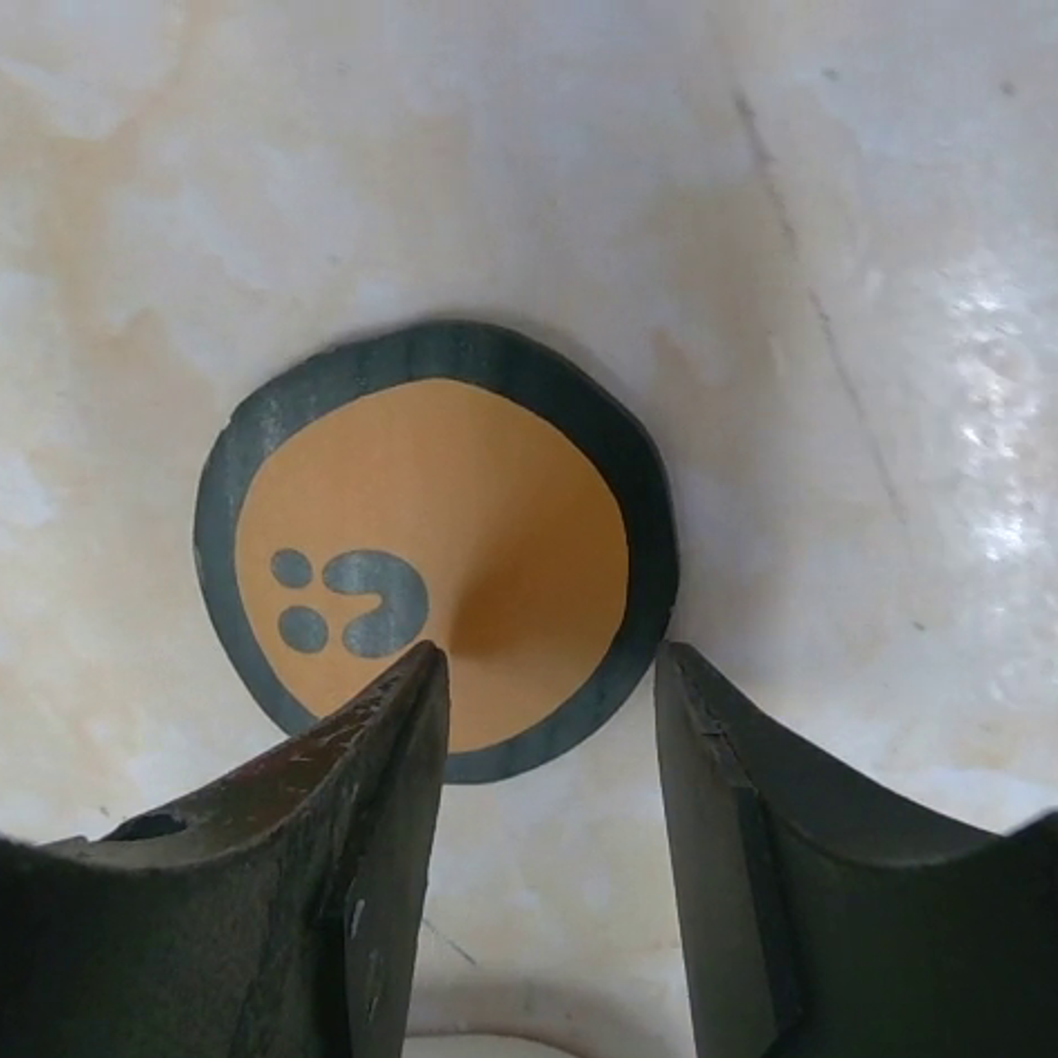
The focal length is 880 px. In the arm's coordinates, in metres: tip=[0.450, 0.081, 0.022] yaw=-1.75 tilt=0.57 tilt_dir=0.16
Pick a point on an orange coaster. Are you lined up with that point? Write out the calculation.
Orange coaster: at (437, 482)
Going straight down, the gripper lands at: (557, 652)
Error right in the picture ≈ -0.020 m
Error up in the picture ≈ 0.030 m
Picture right, in the arm's axes = (cos(yaw), sin(yaw)) = (cos(-1.75), sin(-1.75)) = (-0.178, -0.984)
Picture up, in the arm's axes = (-sin(yaw), cos(yaw)) = (0.984, -0.178)
Move = error right · picture right + error up · picture up = -0.020 · (-0.178, -0.984) + 0.030 · (0.984, -0.178) = (0.033, 0.014) m
Goal = tip + move = (0.450, 0.081) + (0.033, 0.014) = (0.483, 0.095) m
Length of the move = √(0.033² + 0.014²) = 0.036 m
Lined up (within 0.02 m)? 0.036 ≥ 0.02, so no
